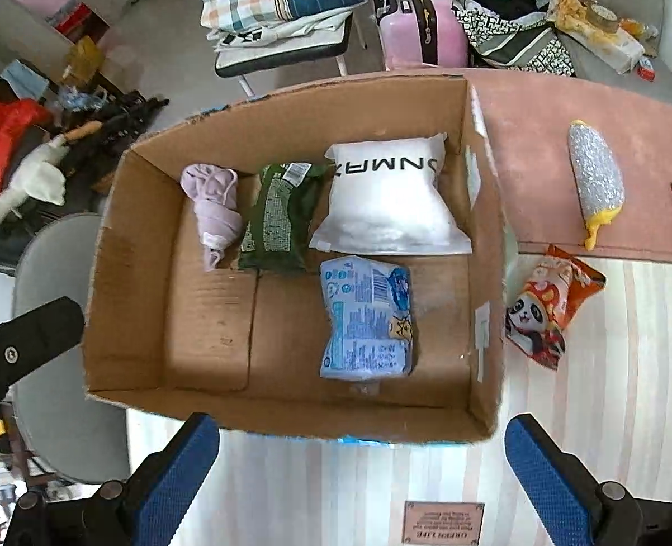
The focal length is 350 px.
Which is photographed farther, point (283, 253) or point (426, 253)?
point (283, 253)

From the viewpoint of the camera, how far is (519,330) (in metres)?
0.24

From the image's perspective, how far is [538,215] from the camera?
0.917ft

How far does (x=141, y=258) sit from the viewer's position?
326mm

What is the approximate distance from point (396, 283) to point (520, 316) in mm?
103

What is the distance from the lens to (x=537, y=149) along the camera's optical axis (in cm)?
29.4

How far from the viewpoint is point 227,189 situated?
0.33 meters

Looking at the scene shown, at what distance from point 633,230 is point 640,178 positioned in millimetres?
71

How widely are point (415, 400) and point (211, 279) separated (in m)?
0.23

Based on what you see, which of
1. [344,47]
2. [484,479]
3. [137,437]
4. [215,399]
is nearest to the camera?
[484,479]

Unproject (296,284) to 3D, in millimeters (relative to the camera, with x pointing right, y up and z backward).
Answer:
(-37, -10, -319)

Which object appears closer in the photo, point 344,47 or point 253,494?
point 253,494

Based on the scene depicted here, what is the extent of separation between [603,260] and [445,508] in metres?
0.27

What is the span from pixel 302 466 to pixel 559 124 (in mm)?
443

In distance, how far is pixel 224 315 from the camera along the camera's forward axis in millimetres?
332

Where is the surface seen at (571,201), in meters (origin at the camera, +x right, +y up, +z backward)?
(0.225, 0.077, -0.273)

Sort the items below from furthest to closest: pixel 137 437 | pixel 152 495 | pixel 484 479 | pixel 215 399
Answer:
pixel 137 437, pixel 215 399, pixel 484 479, pixel 152 495

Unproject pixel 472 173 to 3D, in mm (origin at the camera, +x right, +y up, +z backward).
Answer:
(103, 79, -243)

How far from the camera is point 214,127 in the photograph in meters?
0.29

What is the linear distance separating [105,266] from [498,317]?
33.3 centimetres

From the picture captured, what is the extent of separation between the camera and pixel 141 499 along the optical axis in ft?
0.19

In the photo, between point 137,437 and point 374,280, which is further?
point 137,437

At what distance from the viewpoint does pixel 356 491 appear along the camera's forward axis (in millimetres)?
264
